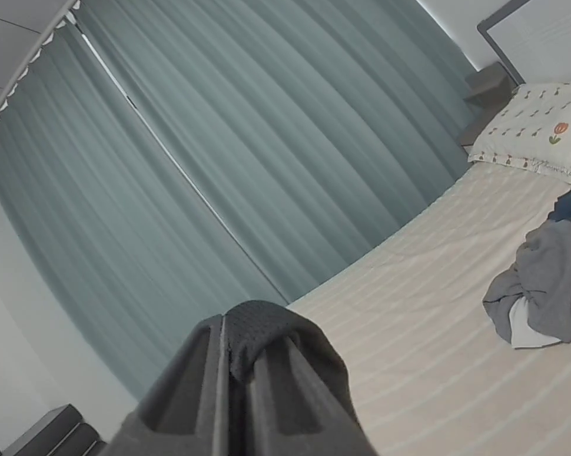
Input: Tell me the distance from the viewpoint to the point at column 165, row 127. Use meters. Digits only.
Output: 1.67
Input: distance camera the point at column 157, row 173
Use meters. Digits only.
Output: 1.75
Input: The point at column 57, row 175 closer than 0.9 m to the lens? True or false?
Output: false
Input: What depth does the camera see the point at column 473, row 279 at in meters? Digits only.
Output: 0.77
